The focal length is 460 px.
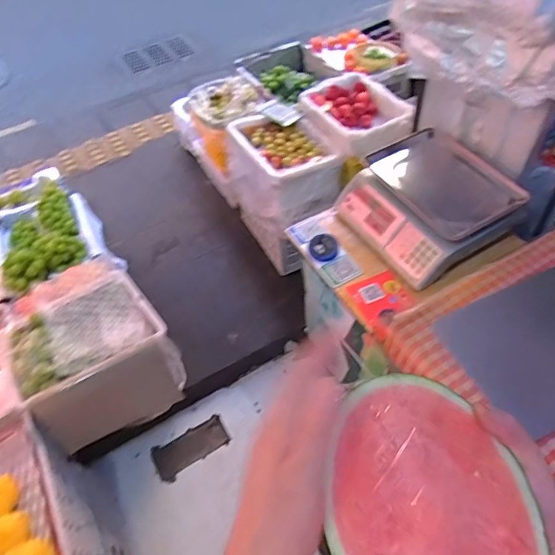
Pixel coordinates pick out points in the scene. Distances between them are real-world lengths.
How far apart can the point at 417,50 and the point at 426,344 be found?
2.178 ft

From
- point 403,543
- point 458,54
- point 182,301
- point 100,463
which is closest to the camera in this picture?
point 403,543

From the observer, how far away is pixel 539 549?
322mm

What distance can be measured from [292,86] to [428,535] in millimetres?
2037

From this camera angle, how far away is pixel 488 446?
35.8cm

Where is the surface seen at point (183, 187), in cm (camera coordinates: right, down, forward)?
(-48.3, -46.3, 235.0)

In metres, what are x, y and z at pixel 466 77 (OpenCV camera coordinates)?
(0.395, -0.418, 0.952)

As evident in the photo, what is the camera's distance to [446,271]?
3.376ft

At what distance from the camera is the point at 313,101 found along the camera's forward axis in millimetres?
1694

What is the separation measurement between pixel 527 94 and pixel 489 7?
0.639 feet

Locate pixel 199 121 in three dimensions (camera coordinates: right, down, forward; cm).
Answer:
(-34.4, -68.4, 200.5)

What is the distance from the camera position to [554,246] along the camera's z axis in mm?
896

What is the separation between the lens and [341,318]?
4.259 feet

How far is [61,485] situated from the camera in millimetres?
1081

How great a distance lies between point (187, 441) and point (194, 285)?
610 millimetres

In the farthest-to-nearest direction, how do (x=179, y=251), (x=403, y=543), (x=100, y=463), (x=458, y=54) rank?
(x=179, y=251)
(x=100, y=463)
(x=458, y=54)
(x=403, y=543)

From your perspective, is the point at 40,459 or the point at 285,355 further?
the point at 285,355

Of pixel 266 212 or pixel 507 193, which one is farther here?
pixel 266 212

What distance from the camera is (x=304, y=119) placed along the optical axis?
1.770 metres

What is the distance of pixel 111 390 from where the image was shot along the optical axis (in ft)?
4.017

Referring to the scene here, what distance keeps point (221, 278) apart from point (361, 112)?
2.772 ft

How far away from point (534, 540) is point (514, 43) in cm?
86.9

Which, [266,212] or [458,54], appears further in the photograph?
[266,212]
